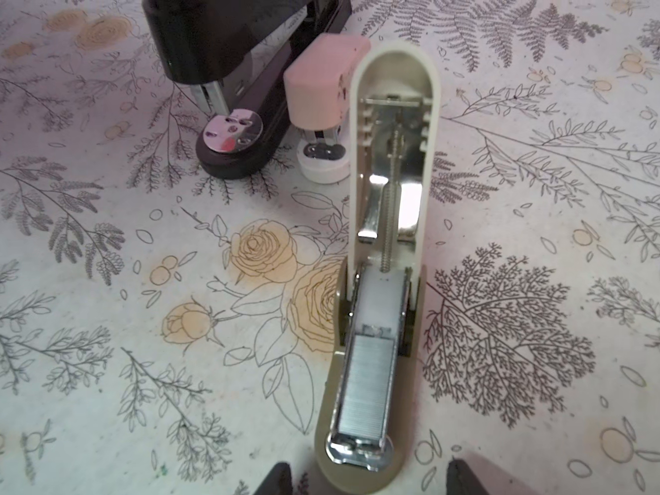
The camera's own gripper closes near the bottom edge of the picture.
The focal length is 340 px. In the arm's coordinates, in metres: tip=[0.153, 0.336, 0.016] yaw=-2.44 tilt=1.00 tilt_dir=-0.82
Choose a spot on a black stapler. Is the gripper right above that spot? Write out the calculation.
Black stapler: pixel (233, 78)
Where the gripper would land: (365, 482)
Gap right in the image ≈ -0.053 m
Gap up in the image ≈ 0.137 m
Image right, in the arm's axes = (cos(yaw), sin(yaw)) = (cos(-2.44), sin(-2.44)) = (-0.764, -0.645)
Image up, in the arm's axes = (-sin(yaw), cos(yaw)) = (0.645, -0.764)
Move = gap right · image right + gap up · image up = -0.053 · (-0.764, -0.645) + 0.137 · (0.645, -0.764) = (0.129, -0.070) m
Goal = tip + move = (0.153, 0.336) + (0.129, -0.070) = (0.282, 0.266) m
Length of the move = √(0.129² + (-0.070)²) = 0.147 m
Lined up (within 0.02 m)? 0.147 ≥ 0.02, so no
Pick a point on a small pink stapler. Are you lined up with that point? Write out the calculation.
Small pink stapler: pixel (319, 98)
Where the gripper would land: (365, 482)
Gap right in the image ≈ -0.015 m
Gap up in the image ≈ 0.115 m
Image right, in the arm's axes = (cos(yaw), sin(yaw)) = (cos(-2.44), sin(-2.44)) = (-0.764, -0.645)
Image up, in the arm's axes = (-sin(yaw), cos(yaw)) = (0.645, -0.764)
Move = gap right · image right + gap up · image up = -0.015 · (-0.764, -0.645) + 0.115 · (0.645, -0.764) = (0.086, -0.078) m
Goal = tip + move = (0.153, 0.336) + (0.086, -0.078) = (0.239, 0.258) m
Length of the move = √(0.086² + (-0.078)²) = 0.116 m
Lined up (within 0.02 m)? 0.116 ≥ 0.02, so no
